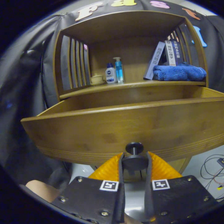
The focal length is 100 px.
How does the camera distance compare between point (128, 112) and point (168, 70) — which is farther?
point (168, 70)

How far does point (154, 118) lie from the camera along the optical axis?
126 mm

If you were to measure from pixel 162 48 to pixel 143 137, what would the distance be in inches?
19.24

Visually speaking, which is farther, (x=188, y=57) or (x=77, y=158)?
(x=188, y=57)

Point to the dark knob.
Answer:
(134, 155)

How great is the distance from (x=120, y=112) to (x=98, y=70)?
60.2cm

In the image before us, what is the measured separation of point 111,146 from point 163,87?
0.353 m

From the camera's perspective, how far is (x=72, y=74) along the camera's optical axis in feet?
1.544

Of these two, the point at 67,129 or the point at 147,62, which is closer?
the point at 67,129

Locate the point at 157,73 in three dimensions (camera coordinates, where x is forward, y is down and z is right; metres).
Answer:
(0.290, -0.149, 0.142)

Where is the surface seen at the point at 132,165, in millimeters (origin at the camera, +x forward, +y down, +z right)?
(107, 76, 21)

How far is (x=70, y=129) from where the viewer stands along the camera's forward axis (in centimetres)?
16.1

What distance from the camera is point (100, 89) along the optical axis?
12.49 inches

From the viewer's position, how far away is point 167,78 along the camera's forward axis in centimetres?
25.6

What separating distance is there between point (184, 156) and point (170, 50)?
510 mm

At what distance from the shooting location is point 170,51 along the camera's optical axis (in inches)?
13.65

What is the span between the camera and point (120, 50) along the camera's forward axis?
1.818 ft

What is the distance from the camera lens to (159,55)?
0.375 m
